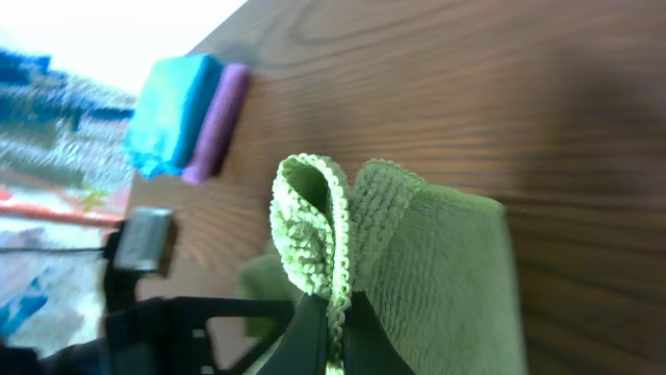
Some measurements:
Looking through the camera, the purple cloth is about 37.6 cm away.
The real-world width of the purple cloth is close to 3.2 cm.
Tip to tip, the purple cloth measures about 14.1 cm.
